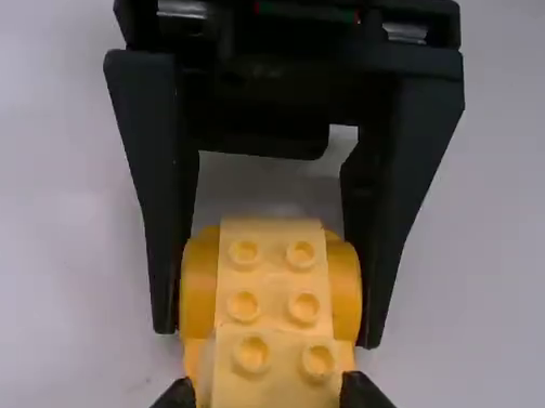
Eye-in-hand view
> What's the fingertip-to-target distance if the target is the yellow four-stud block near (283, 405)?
0.8 cm
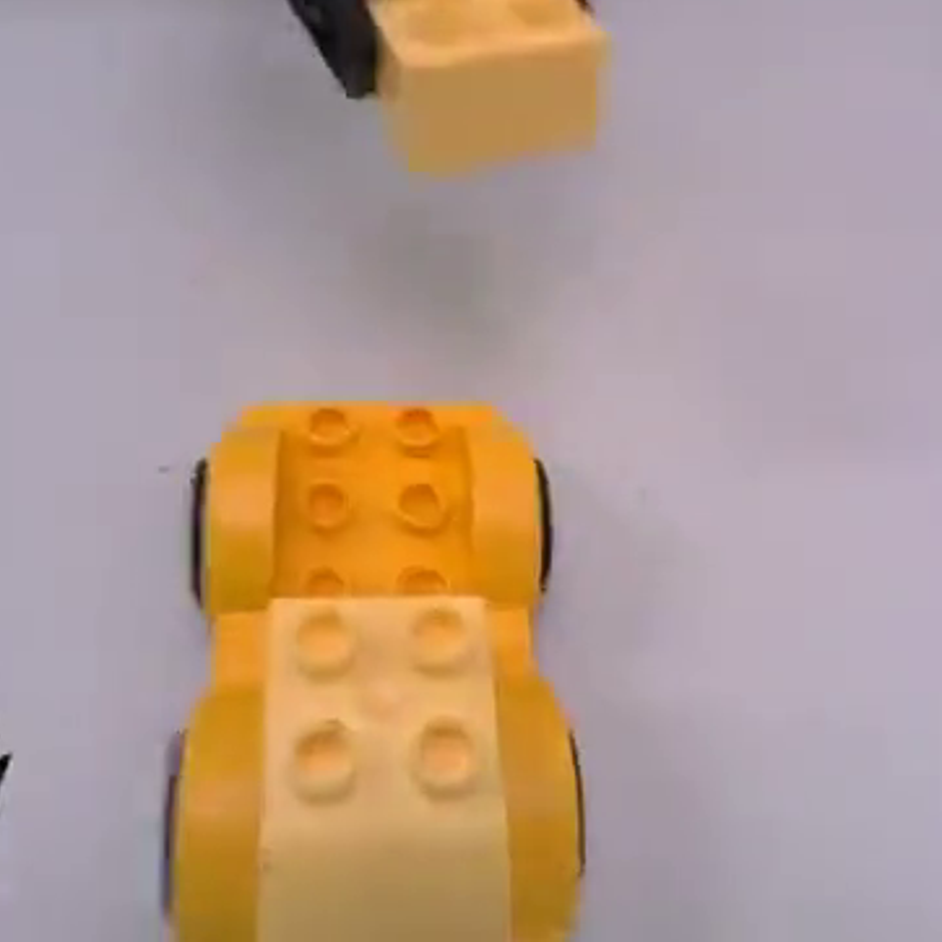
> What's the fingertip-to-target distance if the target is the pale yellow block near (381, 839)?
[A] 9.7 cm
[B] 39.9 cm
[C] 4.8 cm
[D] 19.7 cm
[C]
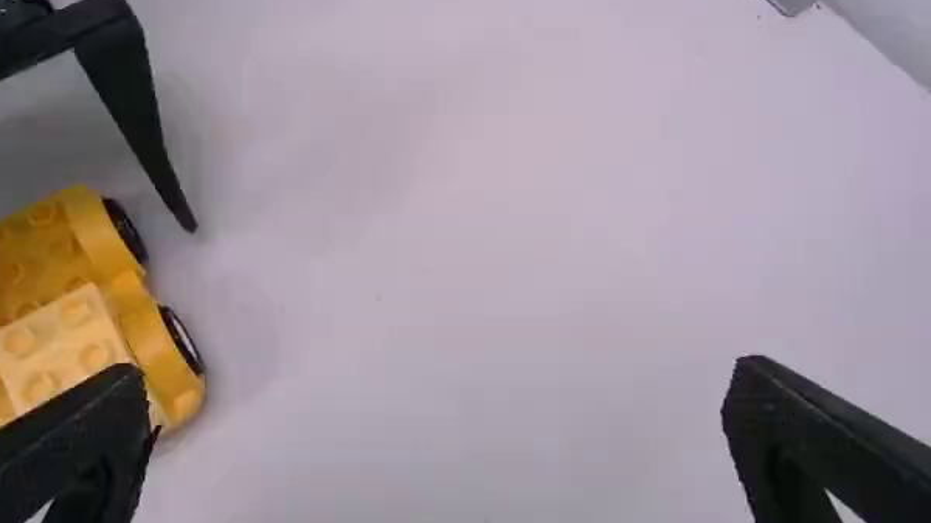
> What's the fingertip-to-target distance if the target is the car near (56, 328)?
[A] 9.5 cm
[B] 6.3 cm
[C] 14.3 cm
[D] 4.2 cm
[C]
